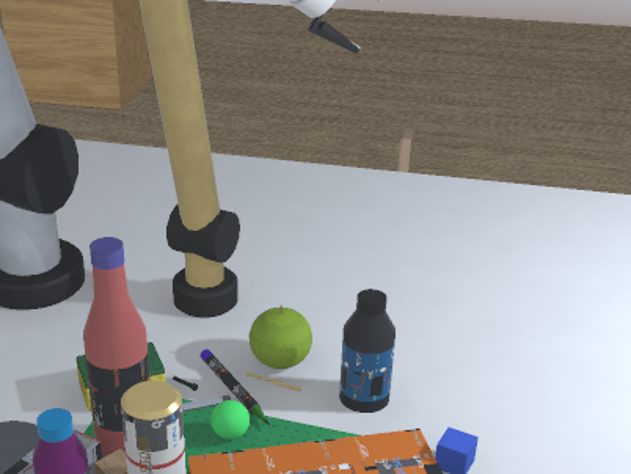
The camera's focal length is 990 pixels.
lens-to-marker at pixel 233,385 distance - 106 cm.
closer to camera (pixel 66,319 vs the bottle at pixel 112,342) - The bottle at pixel 112,342.
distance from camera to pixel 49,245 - 120 cm.
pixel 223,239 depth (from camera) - 116 cm.
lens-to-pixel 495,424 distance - 103 cm.
